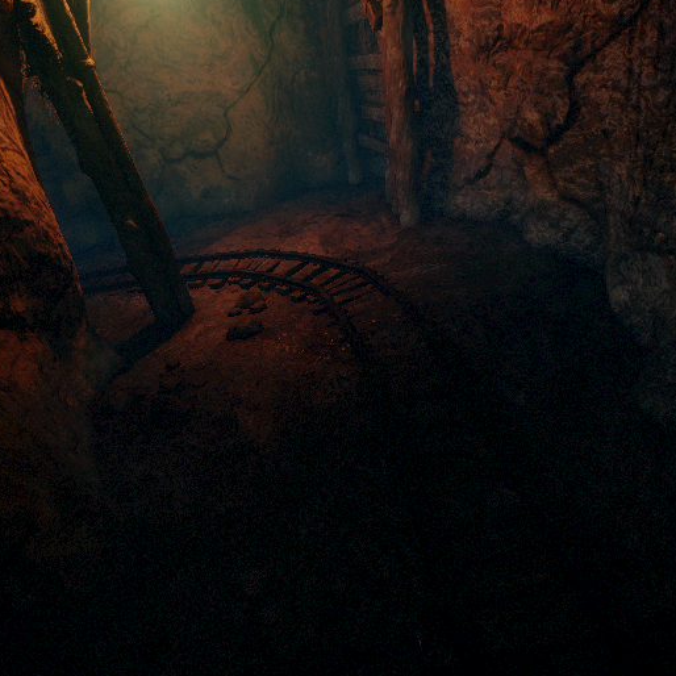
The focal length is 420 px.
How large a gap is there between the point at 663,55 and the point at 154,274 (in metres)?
5.28

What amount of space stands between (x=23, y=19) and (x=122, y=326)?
11.7ft

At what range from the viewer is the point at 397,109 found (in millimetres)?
6479

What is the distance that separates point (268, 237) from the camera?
7.91 meters

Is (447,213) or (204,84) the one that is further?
(204,84)

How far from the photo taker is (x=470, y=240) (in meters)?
6.47

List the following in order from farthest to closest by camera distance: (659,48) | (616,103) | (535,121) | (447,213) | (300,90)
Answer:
(300,90), (447,213), (535,121), (616,103), (659,48)

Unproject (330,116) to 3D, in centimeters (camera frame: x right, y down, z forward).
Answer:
(-21, -493, 984)

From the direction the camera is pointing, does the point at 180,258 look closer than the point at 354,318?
No

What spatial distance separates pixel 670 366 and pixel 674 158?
166cm

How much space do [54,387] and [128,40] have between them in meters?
7.55

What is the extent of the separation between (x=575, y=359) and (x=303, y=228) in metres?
5.31

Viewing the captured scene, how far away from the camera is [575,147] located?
463cm

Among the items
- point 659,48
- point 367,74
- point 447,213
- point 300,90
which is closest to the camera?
point 659,48

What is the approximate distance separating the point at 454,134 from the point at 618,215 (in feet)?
10.7

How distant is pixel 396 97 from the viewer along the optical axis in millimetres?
6383

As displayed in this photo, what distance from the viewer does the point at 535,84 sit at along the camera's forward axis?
4.57 m

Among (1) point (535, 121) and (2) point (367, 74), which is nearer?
(1) point (535, 121)

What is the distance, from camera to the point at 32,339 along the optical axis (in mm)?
3497

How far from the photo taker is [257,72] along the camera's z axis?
879cm

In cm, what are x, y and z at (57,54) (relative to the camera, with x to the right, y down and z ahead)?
(-273, -273, 410)

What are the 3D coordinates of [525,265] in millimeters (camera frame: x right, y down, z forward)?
(2315, -891, 5549)

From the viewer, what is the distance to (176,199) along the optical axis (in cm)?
997
